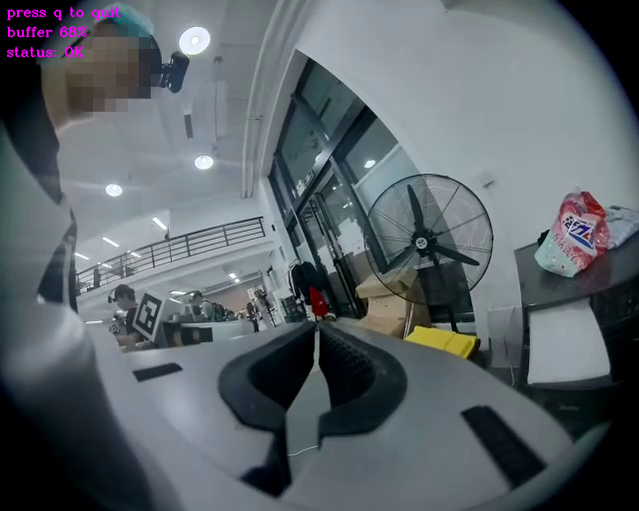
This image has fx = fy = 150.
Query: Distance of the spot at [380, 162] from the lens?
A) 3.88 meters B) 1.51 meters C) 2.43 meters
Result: B)
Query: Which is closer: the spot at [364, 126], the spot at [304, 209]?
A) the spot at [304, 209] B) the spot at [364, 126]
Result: B)
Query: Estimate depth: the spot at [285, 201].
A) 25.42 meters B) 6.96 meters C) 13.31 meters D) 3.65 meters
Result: D)
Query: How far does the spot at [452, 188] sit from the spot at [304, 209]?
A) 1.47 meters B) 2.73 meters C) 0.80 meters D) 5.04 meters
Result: B)
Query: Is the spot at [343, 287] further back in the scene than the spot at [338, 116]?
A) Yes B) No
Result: A)
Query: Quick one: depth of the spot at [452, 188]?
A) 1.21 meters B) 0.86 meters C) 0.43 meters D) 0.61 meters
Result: D)
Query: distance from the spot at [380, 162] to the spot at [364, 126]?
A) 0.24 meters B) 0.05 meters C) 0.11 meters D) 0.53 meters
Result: D)
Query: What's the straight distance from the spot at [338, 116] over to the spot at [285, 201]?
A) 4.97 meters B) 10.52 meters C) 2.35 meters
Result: C)
